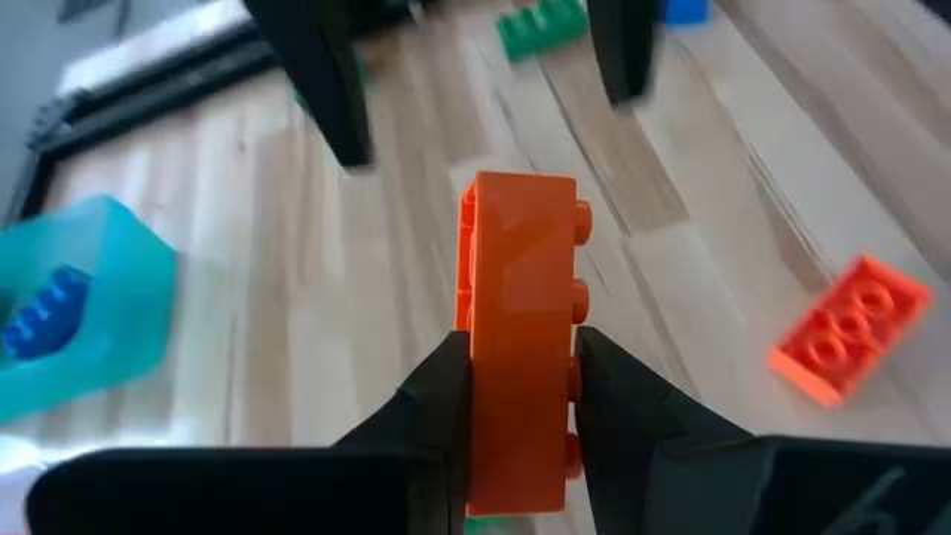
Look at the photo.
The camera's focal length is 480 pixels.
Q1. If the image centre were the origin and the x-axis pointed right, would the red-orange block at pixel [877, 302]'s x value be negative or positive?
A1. positive

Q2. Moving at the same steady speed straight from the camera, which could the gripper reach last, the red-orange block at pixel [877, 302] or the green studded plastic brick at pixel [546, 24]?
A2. the green studded plastic brick

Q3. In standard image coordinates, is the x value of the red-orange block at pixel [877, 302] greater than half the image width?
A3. yes

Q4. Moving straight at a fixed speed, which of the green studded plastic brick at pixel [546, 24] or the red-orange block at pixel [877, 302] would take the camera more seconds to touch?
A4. the green studded plastic brick

